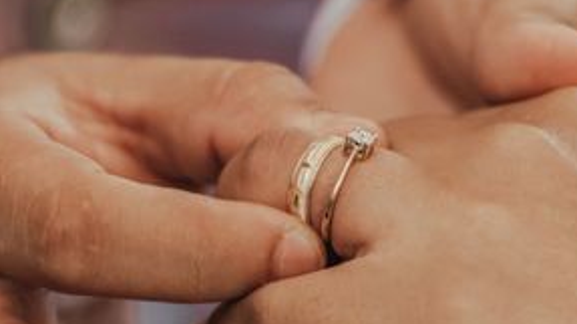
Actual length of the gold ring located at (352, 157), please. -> 20 millimetres
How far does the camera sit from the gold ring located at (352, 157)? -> 342 millimetres
